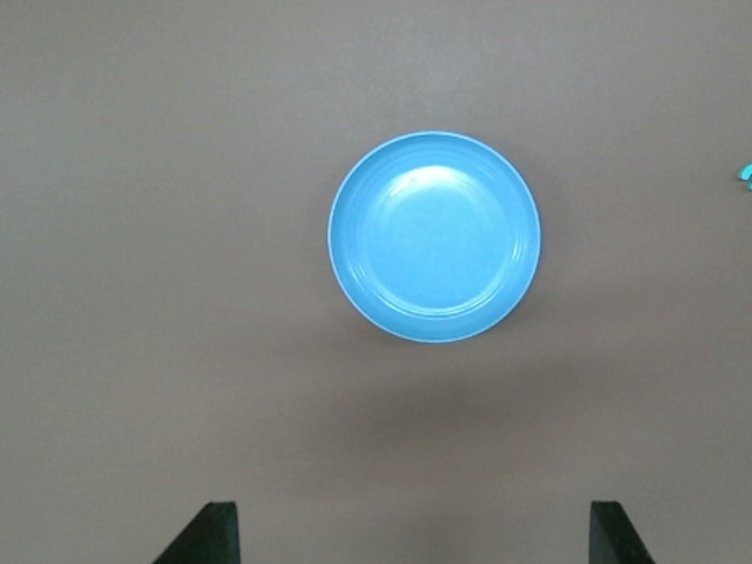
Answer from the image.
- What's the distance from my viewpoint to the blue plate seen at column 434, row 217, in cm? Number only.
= 56.7
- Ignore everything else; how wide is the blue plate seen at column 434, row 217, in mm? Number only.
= 196
